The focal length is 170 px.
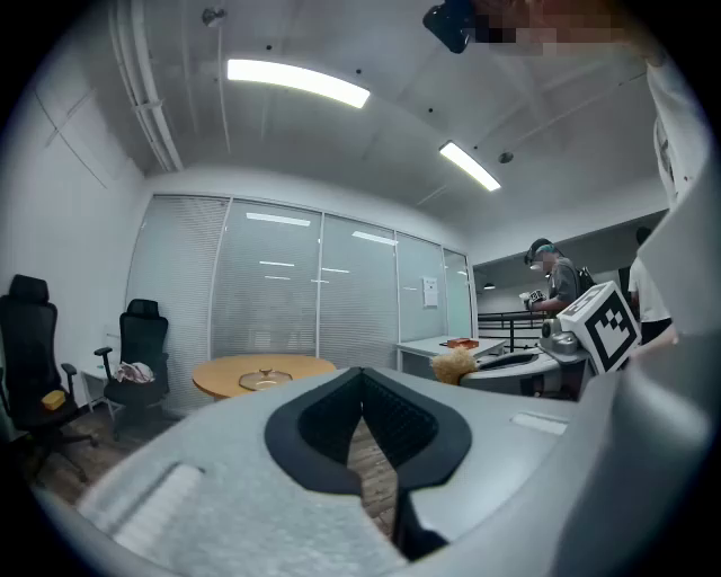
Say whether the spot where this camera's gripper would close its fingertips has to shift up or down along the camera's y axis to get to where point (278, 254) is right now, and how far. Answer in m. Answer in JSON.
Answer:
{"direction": "up", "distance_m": 0.397}

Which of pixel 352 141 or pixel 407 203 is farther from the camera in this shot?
pixel 407 203

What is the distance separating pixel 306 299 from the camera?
182.9 cm

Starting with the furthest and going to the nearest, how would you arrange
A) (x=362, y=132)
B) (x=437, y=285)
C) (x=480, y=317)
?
(x=480, y=317), (x=437, y=285), (x=362, y=132)

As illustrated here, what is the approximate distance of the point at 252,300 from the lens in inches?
62.33

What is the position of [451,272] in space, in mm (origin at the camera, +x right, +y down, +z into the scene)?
(1784, -249, 3100)

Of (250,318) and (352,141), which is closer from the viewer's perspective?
(250,318)

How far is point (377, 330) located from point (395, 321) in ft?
1.022

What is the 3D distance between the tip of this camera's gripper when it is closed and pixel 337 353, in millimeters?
1909

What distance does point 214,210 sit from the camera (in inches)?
59.07

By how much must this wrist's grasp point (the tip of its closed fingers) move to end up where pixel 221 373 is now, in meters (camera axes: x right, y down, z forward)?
(-0.858, 0.492, 0.688)

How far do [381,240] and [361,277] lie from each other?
68.0cm

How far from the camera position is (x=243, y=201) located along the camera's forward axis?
65.90 inches

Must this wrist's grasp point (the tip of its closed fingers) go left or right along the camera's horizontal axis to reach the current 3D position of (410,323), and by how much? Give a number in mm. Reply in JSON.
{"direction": "right", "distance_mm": 725}

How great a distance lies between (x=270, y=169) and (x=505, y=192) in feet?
14.498

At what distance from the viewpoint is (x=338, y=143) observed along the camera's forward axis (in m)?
2.202

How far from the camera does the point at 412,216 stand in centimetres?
286.5

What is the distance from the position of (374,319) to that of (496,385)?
2052mm

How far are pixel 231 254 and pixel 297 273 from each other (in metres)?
0.762

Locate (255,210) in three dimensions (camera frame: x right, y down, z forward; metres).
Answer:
(-1.238, -0.882, 1.724)

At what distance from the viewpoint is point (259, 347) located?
1.529 metres

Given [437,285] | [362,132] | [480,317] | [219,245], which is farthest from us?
[480,317]

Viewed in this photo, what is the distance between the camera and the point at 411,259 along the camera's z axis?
262.3 cm

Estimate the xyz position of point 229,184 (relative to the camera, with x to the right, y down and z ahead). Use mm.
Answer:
(-1608, -1237, 1597)

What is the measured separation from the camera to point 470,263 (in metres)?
3.494

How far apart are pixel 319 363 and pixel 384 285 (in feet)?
4.469

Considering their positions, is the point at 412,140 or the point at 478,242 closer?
the point at 412,140
